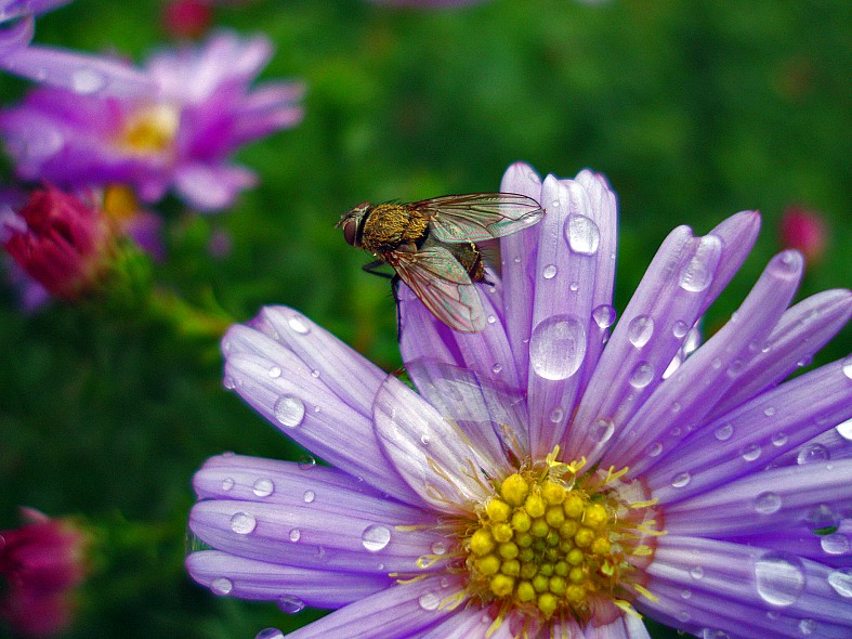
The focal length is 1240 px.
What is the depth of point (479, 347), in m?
0.07
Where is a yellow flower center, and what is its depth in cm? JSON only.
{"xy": [560, 543], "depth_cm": 6.8}
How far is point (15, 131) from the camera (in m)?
0.09
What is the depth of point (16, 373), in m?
0.09
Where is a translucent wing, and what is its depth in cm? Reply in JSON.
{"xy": [479, 216], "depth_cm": 7.4}
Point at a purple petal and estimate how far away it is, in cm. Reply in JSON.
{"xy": [279, 581], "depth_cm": 6.3}
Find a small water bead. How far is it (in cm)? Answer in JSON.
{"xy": [558, 347], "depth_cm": 6.4}
